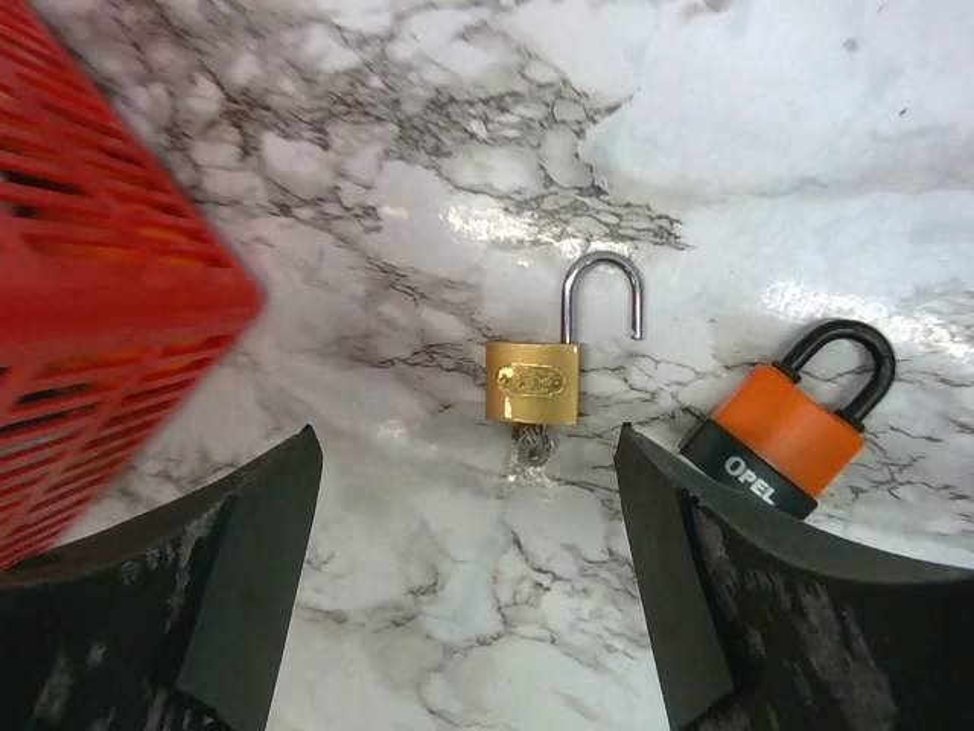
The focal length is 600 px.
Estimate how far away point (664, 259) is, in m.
0.220
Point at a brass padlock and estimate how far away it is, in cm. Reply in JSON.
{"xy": [533, 376], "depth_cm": 22.9}
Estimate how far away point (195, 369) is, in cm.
25.6
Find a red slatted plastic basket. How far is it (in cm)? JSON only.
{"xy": [124, 297], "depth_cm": 18.2}
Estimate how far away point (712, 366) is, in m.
0.220
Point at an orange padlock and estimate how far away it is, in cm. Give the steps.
Location: (772, 442)
Edges: (752, 371), (857, 452)
Span in pixels = √((857 - 752)² + (452 - 371)²) = 133 px
Real span ≈ 4.2 cm
Distance from the camera = focal length · real span / span in pixels = 600 · 4.2 / 133 = 18.9 cm
